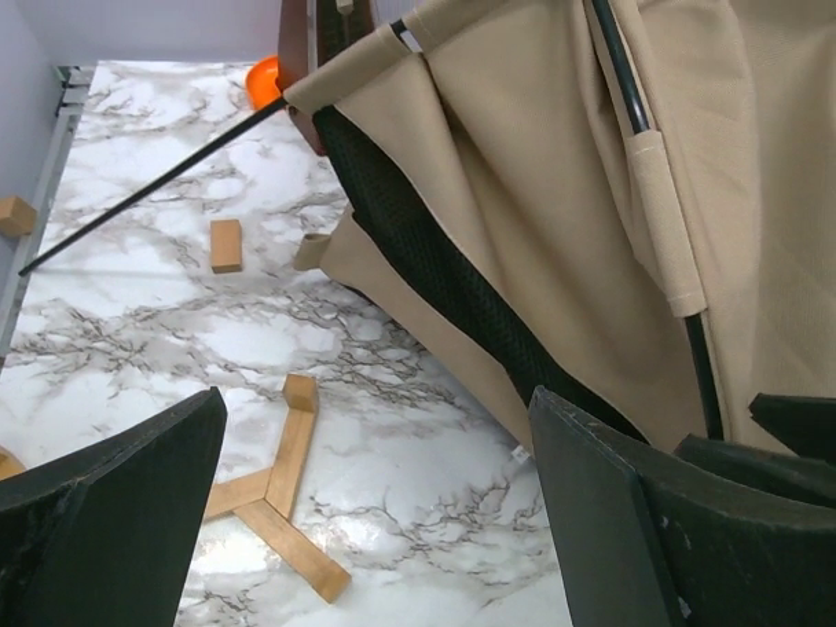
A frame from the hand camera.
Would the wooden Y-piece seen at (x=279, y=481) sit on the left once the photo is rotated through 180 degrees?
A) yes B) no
B

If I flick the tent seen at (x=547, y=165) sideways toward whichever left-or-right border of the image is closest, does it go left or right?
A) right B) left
A

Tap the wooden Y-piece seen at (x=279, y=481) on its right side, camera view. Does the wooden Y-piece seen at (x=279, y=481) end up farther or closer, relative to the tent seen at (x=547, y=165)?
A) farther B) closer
A

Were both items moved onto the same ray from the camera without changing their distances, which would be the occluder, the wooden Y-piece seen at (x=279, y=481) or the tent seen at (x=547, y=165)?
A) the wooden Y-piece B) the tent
B

